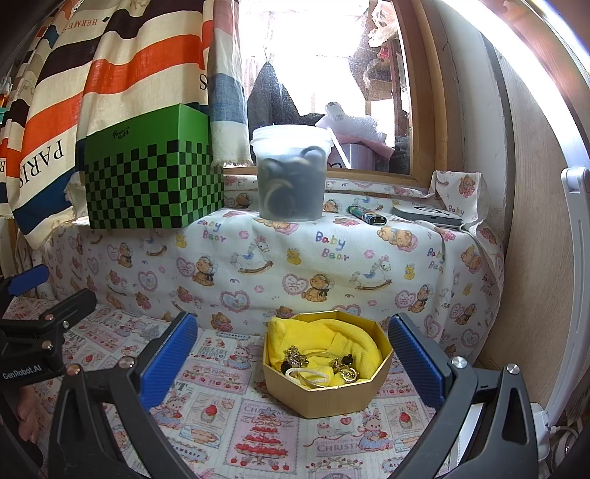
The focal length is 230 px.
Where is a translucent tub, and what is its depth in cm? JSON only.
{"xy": [291, 172], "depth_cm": 22.7}
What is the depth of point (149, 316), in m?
0.275
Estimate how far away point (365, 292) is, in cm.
24.1
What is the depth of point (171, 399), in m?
0.154
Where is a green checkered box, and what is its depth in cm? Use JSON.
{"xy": [151, 172], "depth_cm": 19.4}
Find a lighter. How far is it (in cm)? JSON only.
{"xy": [367, 215], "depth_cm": 24.9}
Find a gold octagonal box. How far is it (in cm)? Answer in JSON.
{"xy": [324, 396], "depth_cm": 14.2}
